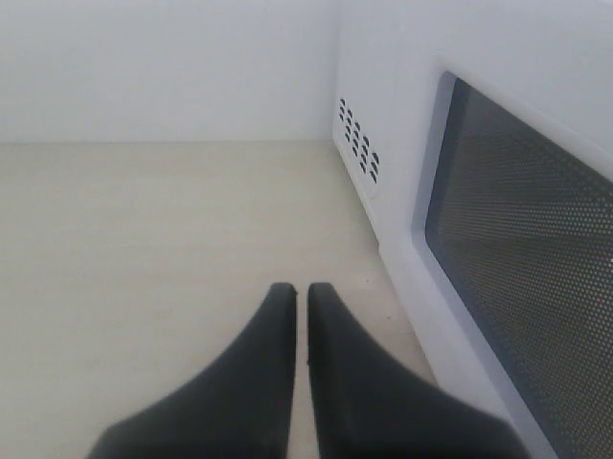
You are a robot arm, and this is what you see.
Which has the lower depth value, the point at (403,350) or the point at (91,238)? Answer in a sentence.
Of the point at (403,350) and the point at (91,238), the camera is closer to the point at (403,350).
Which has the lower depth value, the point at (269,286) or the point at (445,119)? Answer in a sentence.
Of the point at (269,286) and the point at (445,119), the camera is closer to the point at (445,119).
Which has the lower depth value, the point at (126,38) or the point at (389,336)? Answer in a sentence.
Of the point at (126,38) and the point at (389,336), the camera is closer to the point at (389,336).
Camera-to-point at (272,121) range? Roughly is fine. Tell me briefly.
The point at (272,121) sits 25 inches from the camera.
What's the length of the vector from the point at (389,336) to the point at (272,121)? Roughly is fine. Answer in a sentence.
The distance from the point at (389,336) to the point at (272,121) is 15 inches.
